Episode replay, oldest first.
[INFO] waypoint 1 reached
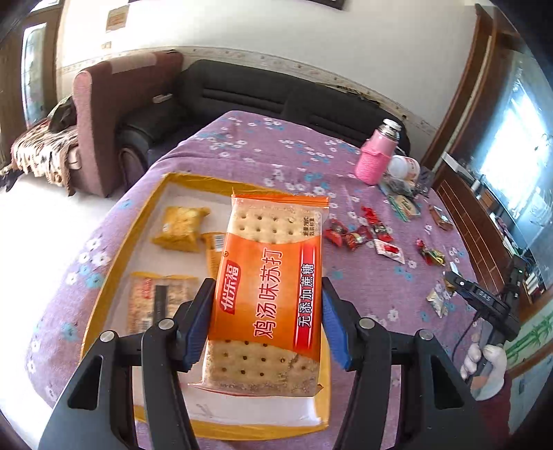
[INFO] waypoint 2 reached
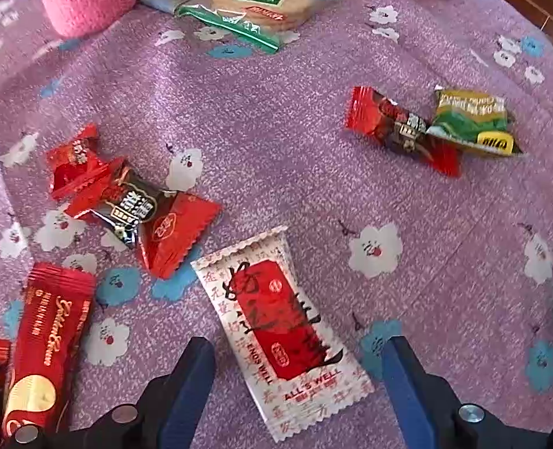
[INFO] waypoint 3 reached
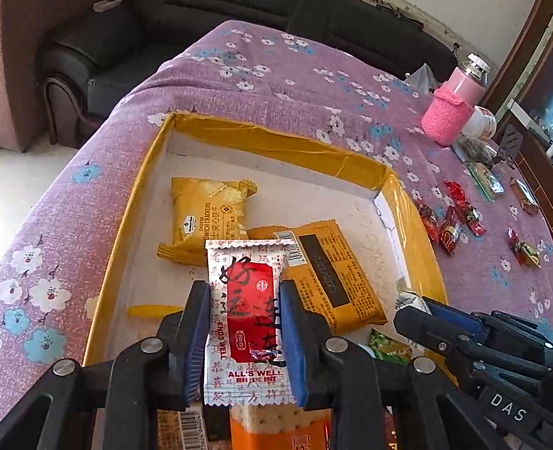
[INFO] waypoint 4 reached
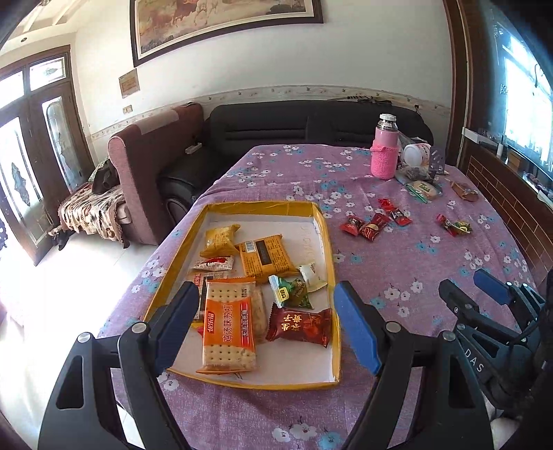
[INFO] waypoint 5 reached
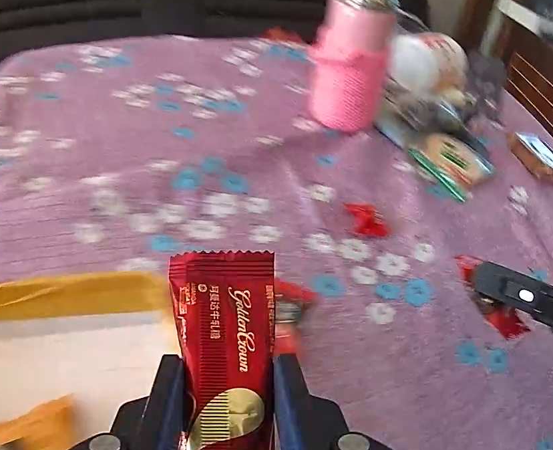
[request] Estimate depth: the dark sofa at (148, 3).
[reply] 1.185 m
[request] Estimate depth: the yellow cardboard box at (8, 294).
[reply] 0.208 m
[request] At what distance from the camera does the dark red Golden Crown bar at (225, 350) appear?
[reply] 0.115 m
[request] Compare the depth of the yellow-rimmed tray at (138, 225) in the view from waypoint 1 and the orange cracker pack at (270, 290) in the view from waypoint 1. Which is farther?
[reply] the yellow-rimmed tray
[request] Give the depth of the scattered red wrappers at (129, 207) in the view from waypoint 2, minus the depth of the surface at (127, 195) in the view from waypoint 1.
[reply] -0.161 m
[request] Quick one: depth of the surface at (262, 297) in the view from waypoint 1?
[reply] 0.099 m
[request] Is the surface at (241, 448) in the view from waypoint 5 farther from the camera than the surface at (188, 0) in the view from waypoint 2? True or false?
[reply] false
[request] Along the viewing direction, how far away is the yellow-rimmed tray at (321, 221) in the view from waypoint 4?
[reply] 0.357 m
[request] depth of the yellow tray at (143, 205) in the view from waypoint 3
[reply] 0.182 m
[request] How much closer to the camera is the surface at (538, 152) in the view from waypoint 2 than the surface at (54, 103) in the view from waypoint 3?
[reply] 0.748 m
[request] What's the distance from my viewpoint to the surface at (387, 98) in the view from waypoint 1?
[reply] 1.330 m
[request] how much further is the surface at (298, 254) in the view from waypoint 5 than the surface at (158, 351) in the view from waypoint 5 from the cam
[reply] 0.078 m
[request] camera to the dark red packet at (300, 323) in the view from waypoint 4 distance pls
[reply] 0.221 m
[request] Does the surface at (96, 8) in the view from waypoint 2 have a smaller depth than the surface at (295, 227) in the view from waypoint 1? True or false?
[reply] false
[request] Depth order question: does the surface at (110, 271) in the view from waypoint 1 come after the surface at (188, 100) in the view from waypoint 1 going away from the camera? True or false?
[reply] false
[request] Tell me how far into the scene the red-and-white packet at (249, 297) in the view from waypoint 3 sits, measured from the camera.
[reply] 0.120 m
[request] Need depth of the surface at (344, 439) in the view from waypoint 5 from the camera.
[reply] 0.076 m
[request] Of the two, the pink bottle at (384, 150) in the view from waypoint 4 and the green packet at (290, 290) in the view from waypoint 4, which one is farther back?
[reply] the pink bottle
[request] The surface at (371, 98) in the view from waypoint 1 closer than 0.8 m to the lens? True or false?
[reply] false
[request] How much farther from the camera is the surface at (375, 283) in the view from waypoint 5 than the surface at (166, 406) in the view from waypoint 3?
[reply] 0.246 m
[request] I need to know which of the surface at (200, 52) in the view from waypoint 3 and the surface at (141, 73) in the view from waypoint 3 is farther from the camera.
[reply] the surface at (141, 73) in the view from waypoint 3
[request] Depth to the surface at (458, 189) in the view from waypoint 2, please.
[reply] 0.164 m
